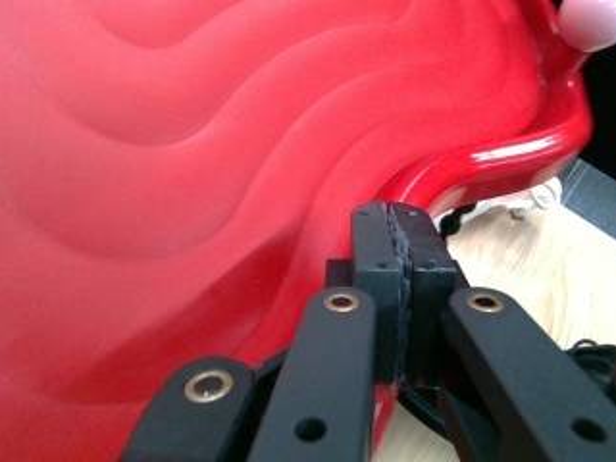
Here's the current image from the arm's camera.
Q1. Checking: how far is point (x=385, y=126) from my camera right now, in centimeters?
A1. 14.6 cm

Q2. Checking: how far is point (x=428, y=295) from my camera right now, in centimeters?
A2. 8.1 cm

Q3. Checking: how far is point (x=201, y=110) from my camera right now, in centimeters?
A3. 12.0 cm

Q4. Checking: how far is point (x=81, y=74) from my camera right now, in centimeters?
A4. 10.7 cm

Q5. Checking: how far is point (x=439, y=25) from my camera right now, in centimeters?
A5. 16.3 cm

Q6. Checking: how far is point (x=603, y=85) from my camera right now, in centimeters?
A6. 113.3 cm

